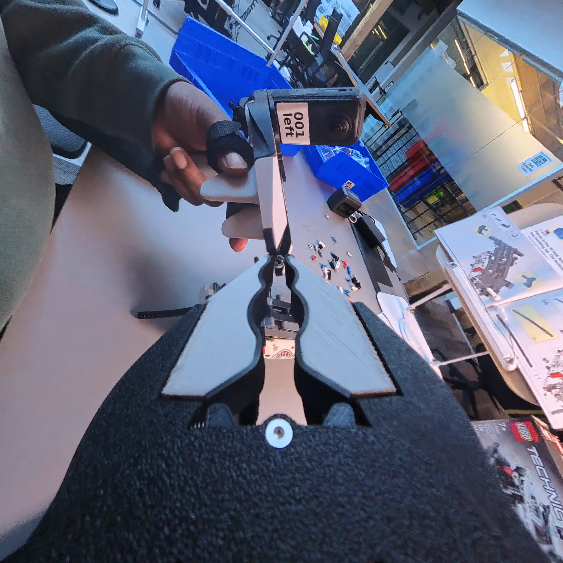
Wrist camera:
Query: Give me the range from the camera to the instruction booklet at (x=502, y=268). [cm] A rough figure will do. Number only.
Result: 45
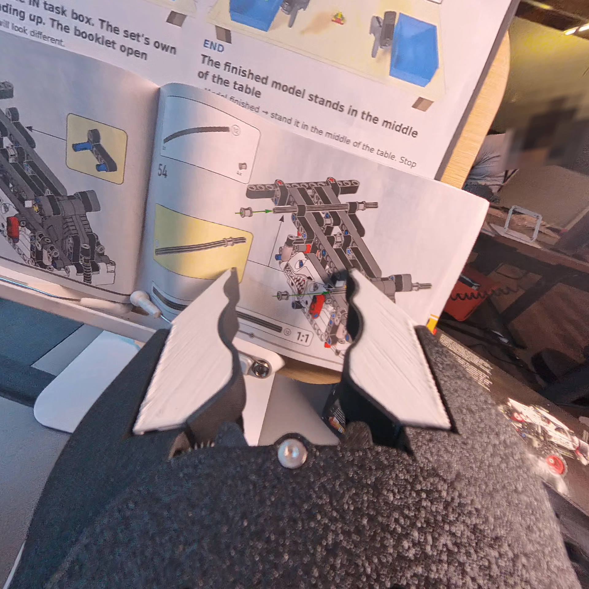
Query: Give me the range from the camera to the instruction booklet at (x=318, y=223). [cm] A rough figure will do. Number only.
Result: 14
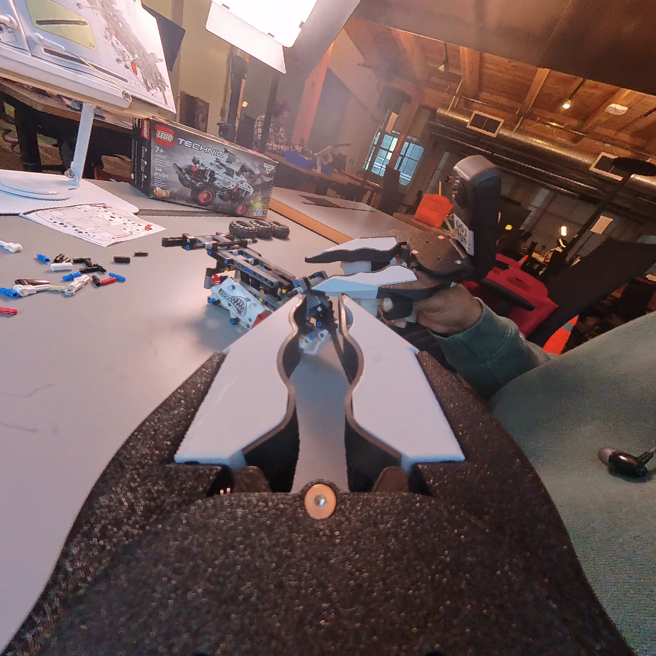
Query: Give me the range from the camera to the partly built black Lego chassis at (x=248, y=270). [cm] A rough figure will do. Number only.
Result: 29
